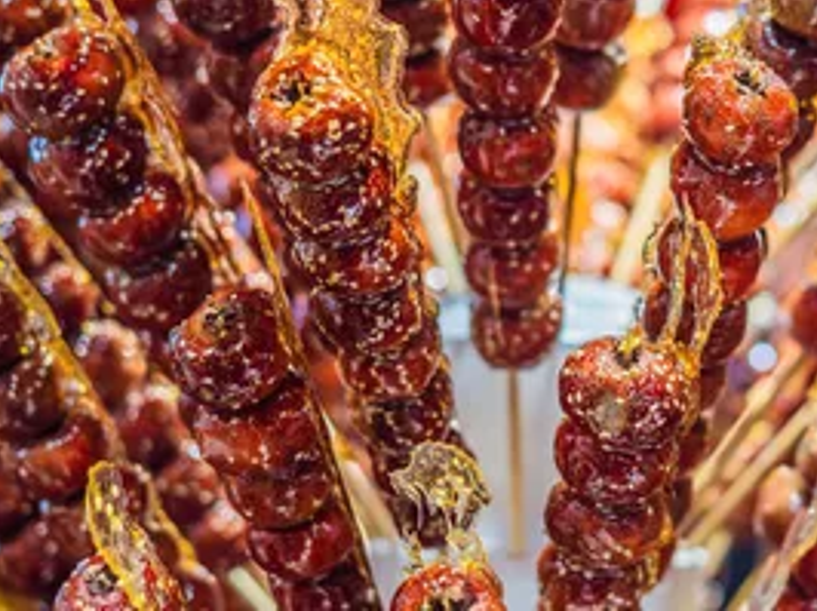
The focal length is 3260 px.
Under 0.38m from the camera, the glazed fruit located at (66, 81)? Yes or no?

no

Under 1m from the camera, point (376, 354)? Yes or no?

yes

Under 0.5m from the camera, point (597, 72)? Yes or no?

no

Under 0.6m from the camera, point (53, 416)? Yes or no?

no

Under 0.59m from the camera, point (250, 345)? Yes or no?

no

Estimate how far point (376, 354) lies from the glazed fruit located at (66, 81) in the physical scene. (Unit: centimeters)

roughly 9.9cm

